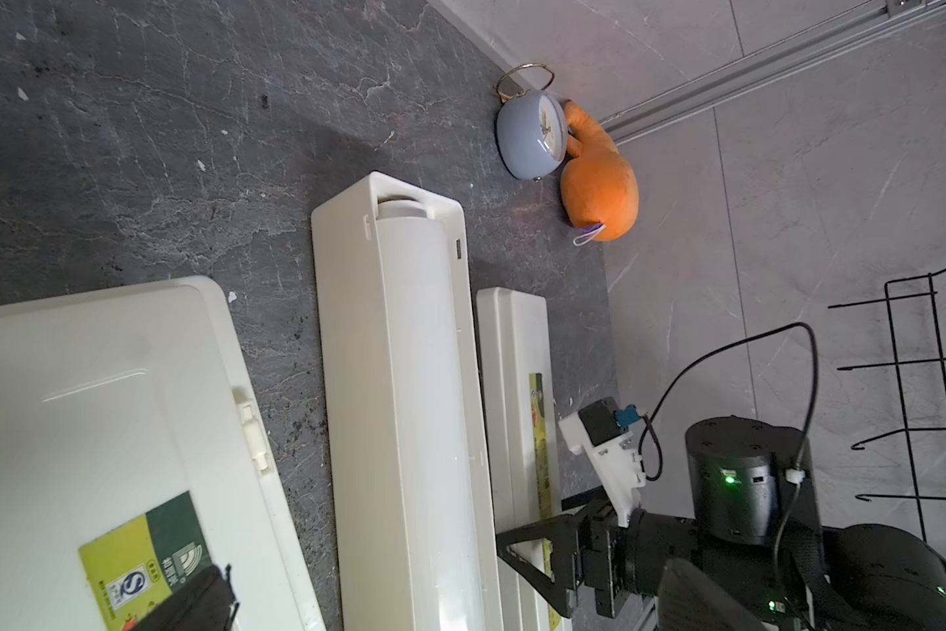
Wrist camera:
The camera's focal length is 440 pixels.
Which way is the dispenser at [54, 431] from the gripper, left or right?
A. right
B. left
B
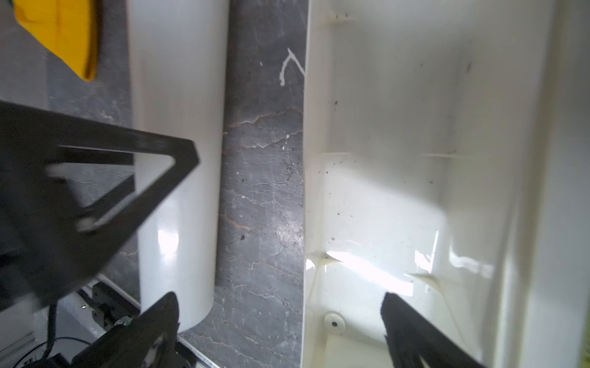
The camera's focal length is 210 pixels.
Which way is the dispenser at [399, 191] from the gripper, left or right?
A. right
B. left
A
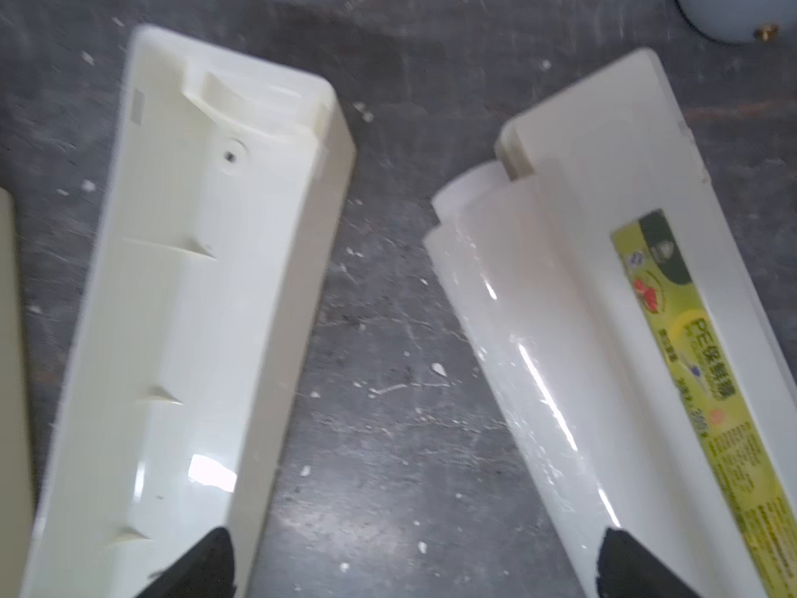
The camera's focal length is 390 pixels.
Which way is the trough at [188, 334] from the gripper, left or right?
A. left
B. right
A
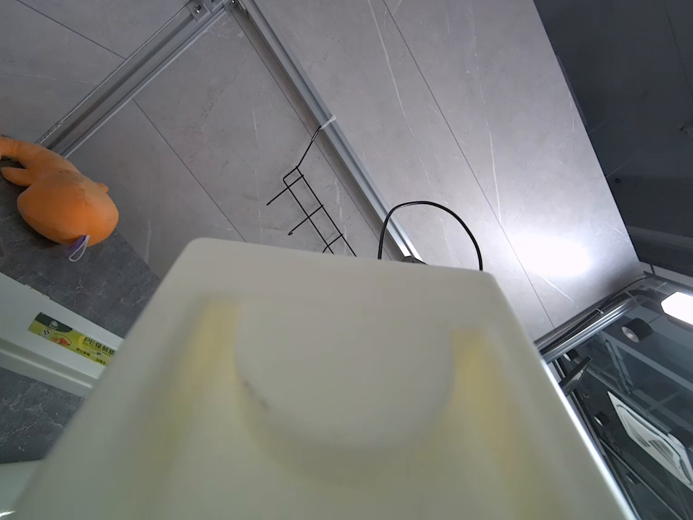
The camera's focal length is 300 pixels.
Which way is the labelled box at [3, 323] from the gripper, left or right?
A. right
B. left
B
